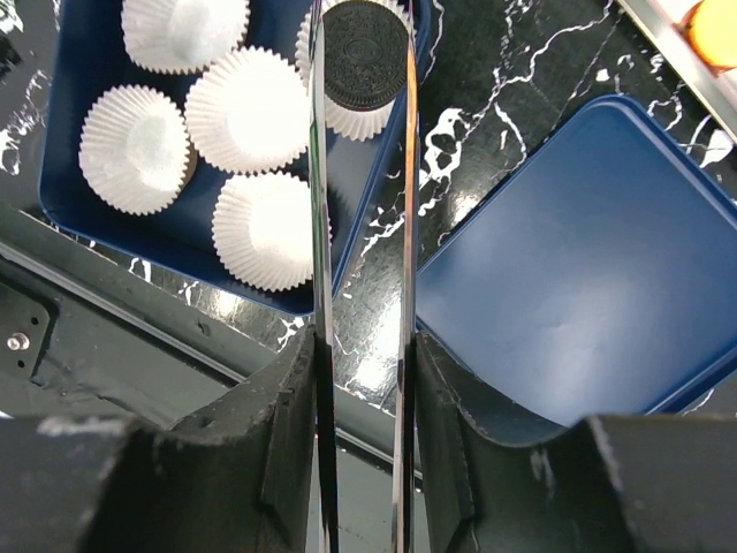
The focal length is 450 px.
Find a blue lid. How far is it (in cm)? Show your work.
Location: (582, 293)
Edges: (502, 186), (700, 392)
Apparent size = sqrt((700 - 502)**2 + (392 - 186)**2) = 286 px
Real size ~ 18.7 cm
Depth = focal length * real size / apparent size = 450 * 18.7 / 286 = 29.4 cm
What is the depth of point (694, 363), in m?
0.291
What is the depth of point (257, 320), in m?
0.322
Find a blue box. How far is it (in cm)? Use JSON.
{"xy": [173, 239], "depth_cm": 31.1}
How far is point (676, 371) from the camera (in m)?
0.293
